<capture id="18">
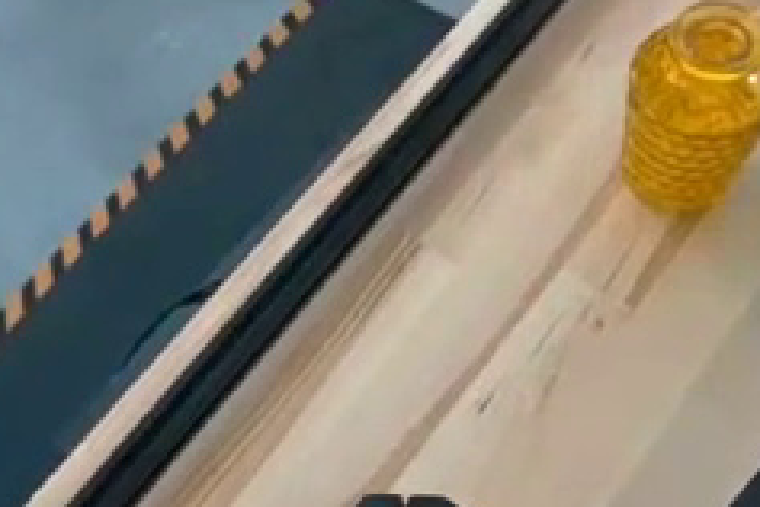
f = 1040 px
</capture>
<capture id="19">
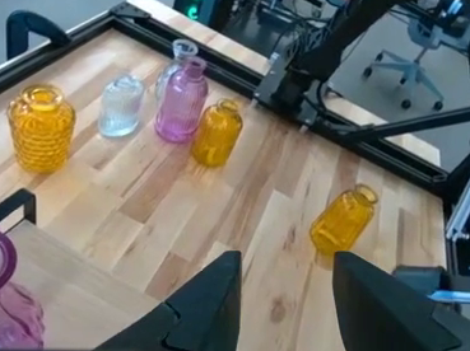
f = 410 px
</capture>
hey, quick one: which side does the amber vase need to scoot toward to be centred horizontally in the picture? right
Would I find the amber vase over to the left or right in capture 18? right
